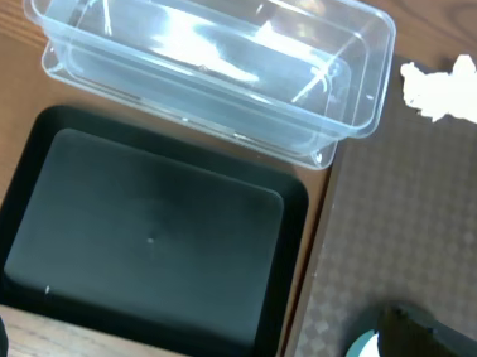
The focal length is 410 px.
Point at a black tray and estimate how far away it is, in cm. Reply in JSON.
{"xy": [144, 241], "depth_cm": 39.9}
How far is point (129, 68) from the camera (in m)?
0.38
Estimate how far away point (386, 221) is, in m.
0.44
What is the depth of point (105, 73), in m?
0.41
